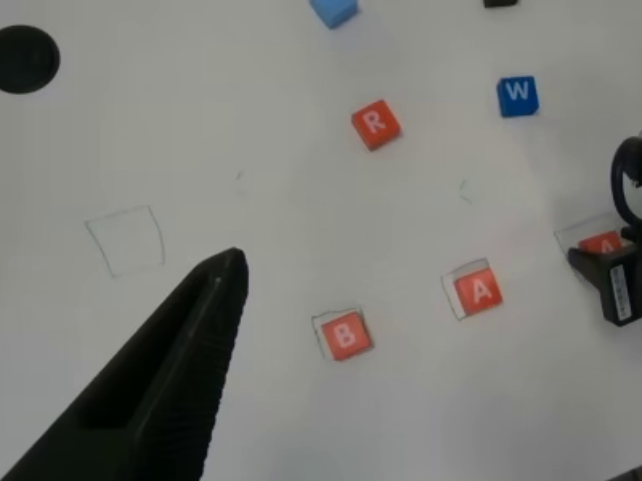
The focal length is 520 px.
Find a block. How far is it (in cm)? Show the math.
Pixel: (516, 88)
Edges: (516, 77), (519, 116)
Span in the image = √((519 − 516)² + (116 − 77)²) = 39 px
Real span ≈ 3.3 cm
Distance = focal length × real span / span in the image = 520 × 3.3 / 39 = 44.0 cm
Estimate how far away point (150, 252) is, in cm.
40.5
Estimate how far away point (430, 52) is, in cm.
45.5
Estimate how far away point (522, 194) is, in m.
0.447
